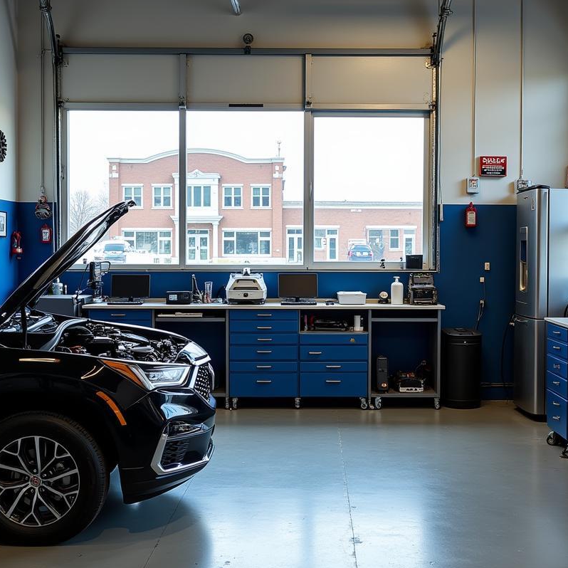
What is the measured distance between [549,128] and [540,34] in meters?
0.99

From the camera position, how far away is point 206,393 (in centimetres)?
371

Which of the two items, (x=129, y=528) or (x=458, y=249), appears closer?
(x=129, y=528)

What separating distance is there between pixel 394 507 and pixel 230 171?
13.4 ft

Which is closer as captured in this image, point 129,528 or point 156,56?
point 129,528

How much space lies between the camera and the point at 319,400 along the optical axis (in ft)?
20.9

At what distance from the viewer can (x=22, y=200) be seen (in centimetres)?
678

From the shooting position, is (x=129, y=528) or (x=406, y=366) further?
(x=406, y=366)

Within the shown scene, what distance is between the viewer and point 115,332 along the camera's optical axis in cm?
431

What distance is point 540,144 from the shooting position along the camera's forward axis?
258 inches

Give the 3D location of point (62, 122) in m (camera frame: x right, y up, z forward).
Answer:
(-2.33, 1.70, 6.79)

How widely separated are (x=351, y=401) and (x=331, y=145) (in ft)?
8.72

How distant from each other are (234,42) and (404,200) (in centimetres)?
244

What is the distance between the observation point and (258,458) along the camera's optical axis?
15.3 feet

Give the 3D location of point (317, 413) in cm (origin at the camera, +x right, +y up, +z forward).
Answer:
(31, -120, 598)

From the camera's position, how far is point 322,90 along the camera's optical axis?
6.65 m

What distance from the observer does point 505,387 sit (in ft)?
21.6

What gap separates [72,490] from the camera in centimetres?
320

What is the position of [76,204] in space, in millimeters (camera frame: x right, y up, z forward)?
(-2208, 848, 6885)

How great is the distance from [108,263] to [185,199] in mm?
1022

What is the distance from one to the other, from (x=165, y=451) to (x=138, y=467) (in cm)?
15
